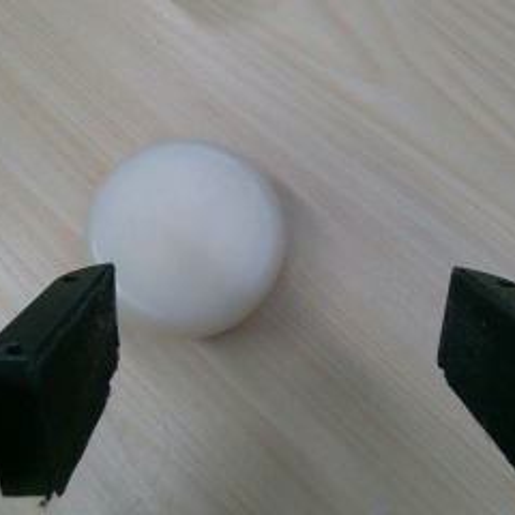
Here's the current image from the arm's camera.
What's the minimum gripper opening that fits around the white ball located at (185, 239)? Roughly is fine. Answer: 62 mm.
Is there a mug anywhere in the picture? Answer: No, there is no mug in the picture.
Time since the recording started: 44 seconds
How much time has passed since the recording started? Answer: 44 seconds have passed since the recording started.
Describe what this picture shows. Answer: A smooth, round white object sits on a pale wood-grain surface, with the two black jaws of a gripper at the left and right edges.
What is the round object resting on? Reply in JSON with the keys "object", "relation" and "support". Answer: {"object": "round white object", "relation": "on", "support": "light wood-grain surface"}
